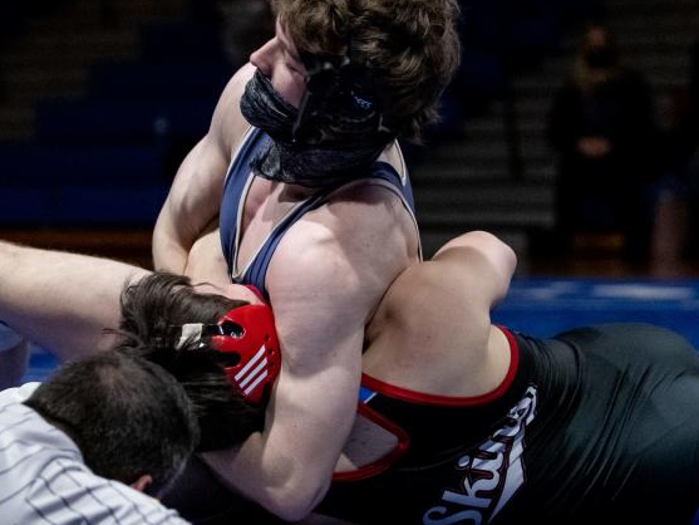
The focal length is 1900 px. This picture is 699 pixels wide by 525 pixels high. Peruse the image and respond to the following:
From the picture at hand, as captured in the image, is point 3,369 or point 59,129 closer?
point 3,369

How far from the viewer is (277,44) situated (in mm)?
3253

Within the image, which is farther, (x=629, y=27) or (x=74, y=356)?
(x=629, y=27)

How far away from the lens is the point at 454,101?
41.3 ft

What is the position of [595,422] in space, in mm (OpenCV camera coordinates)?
(460, 300, 3569)

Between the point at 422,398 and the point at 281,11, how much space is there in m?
0.72

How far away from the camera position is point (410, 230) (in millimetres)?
3408

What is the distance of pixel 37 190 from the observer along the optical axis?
41.1 feet

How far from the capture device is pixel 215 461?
10.6 feet

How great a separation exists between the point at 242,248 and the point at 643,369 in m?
0.83

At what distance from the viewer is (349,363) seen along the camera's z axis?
315 centimetres

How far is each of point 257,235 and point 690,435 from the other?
2.92 feet

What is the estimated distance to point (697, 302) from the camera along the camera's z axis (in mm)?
8392

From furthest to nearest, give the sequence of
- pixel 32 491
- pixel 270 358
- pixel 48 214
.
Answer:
pixel 48 214, pixel 270 358, pixel 32 491

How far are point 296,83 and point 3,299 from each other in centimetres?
76

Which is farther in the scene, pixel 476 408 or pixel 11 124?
pixel 11 124

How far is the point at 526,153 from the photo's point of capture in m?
12.5

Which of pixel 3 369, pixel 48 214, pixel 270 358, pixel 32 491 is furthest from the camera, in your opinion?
pixel 48 214

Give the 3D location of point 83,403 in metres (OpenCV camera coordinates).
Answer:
(-0.36, 0.19, 2.57)

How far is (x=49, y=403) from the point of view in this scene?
102 inches

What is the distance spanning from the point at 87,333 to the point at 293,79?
653 mm

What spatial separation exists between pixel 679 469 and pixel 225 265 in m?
0.94

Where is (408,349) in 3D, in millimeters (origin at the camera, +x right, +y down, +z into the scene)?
(104, 153, 3347)
